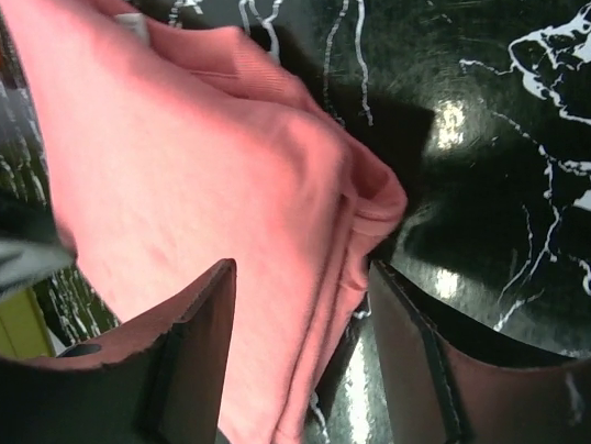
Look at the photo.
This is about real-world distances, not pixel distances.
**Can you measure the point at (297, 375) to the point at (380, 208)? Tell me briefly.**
approx 3.8 inches

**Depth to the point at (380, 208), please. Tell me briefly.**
I'd estimate 5.8 inches.

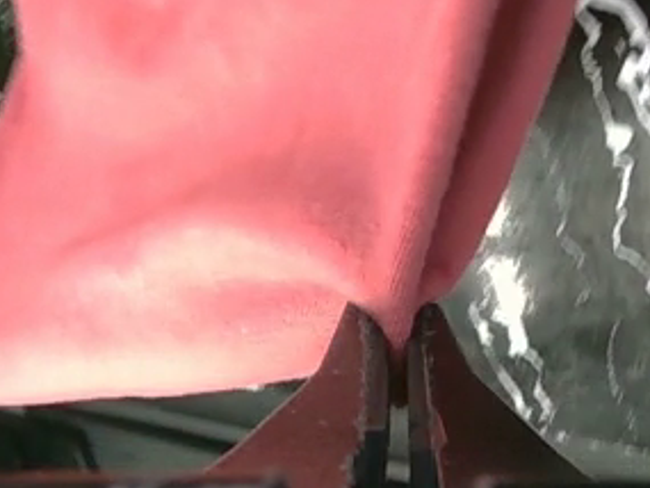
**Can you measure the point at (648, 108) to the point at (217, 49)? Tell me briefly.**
approx 4.6 inches

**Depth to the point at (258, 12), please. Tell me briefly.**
I'd estimate 9.3 inches.

